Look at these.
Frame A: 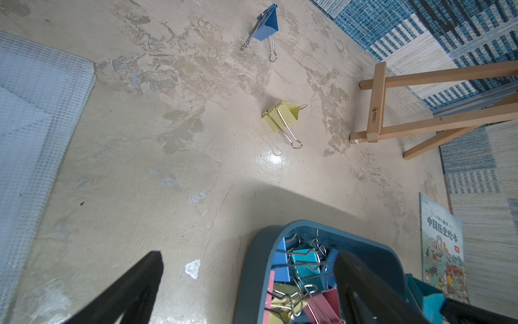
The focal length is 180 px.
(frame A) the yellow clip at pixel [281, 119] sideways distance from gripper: Right 4.5 cm
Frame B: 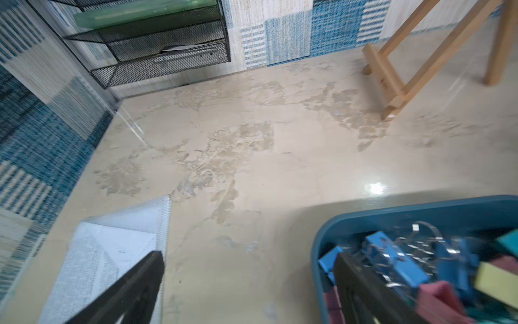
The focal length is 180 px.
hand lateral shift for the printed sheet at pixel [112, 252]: Left 20.3 cm
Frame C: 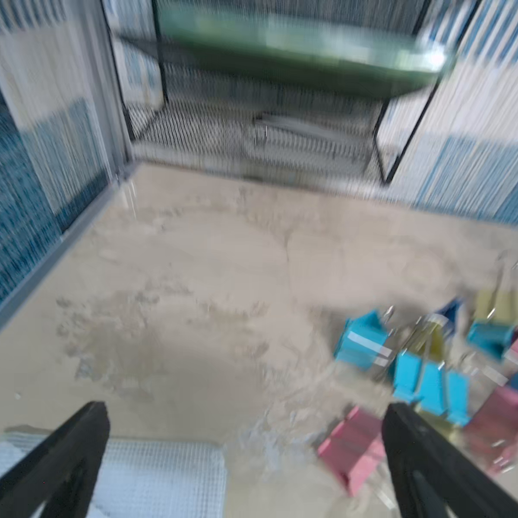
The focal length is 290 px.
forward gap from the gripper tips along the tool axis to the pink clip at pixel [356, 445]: 6.5 cm
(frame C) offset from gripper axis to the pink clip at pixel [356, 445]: Right 7.7 cm, then down 12.3 cm
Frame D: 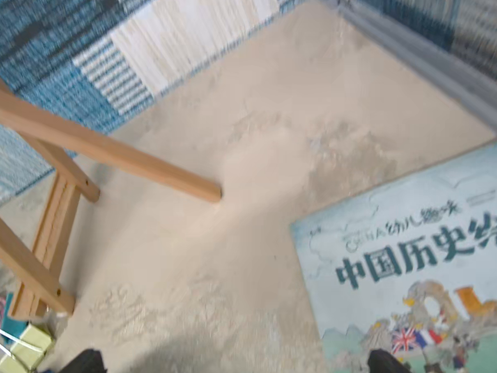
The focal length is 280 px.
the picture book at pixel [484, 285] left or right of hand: Right
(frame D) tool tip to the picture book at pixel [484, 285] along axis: 8.2 cm
